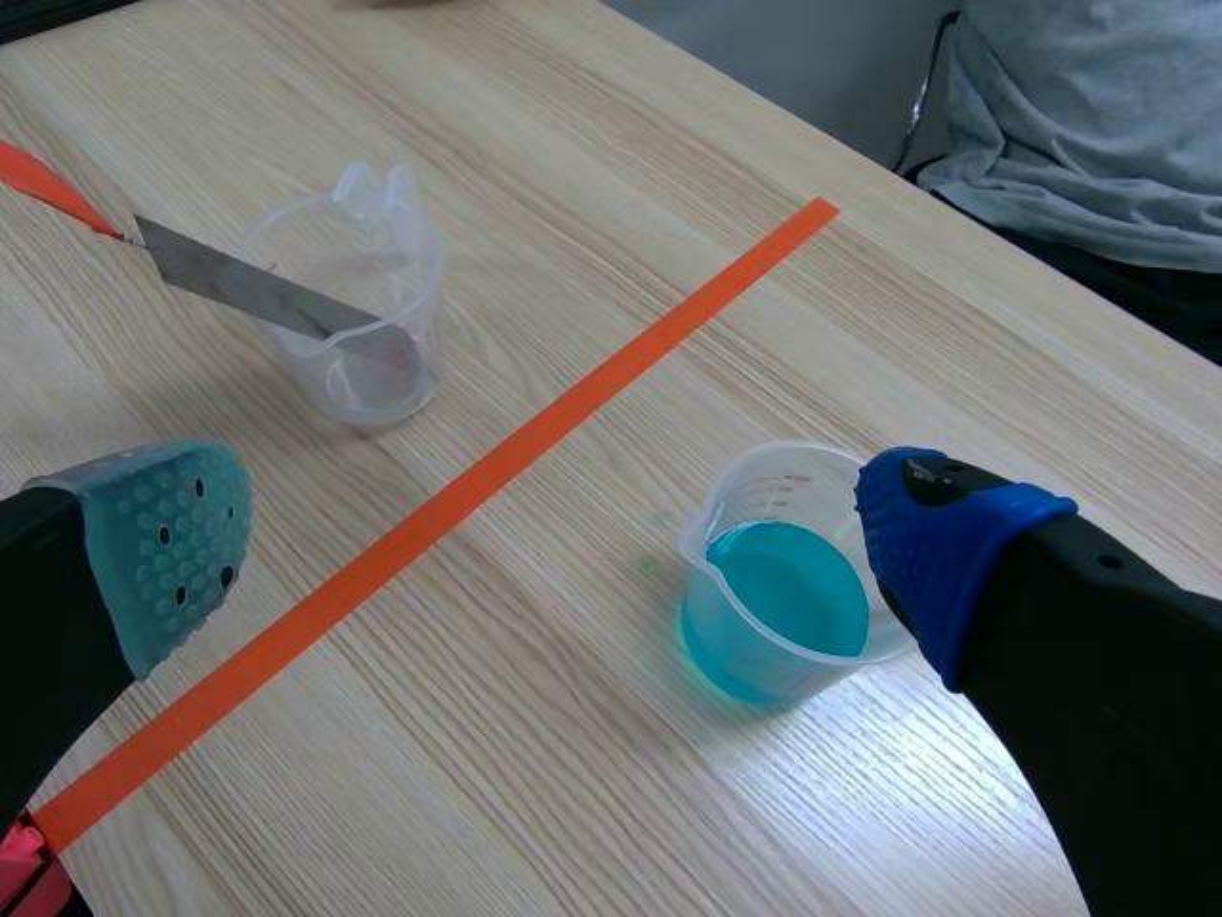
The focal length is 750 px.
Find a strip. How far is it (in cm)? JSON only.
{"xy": [281, 640], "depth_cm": 33.1}
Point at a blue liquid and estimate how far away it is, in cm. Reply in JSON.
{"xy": [795, 583], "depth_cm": 34.0}
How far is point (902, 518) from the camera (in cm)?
10.3
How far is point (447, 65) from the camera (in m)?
0.555
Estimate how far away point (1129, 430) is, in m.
0.426
